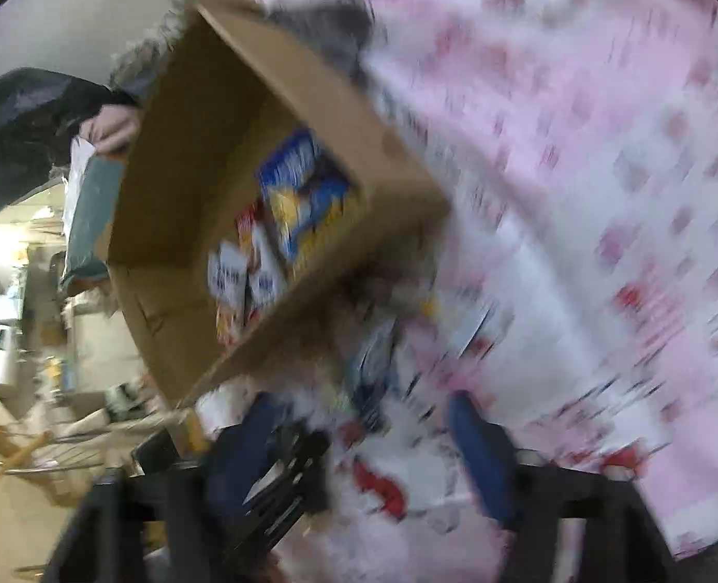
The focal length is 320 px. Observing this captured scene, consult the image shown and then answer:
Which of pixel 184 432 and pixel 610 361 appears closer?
pixel 610 361

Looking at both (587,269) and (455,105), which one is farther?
(455,105)

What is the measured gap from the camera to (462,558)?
0.140 metres

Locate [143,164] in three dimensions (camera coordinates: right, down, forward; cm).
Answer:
(-17.6, -10.8, 20.4)

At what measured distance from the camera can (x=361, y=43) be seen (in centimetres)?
20.6

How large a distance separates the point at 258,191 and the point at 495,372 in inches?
8.81

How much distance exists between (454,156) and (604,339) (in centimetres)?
12.5

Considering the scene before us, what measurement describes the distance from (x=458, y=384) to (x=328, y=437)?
12.4 centimetres

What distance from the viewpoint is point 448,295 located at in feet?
0.562

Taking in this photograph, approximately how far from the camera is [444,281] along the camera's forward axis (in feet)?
0.573

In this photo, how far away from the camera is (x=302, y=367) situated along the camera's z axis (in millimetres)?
257

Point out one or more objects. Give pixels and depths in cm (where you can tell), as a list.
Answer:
- box (292, 141): 18.4 cm
- sheet (633, 177)

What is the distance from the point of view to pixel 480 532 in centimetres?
13.8

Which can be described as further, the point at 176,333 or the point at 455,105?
the point at 176,333

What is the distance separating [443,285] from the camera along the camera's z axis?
0.175 m

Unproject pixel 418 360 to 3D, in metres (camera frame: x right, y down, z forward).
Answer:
(0.035, 0.041, 0.184)

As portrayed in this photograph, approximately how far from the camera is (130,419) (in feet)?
5.757

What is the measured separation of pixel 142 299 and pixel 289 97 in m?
0.284
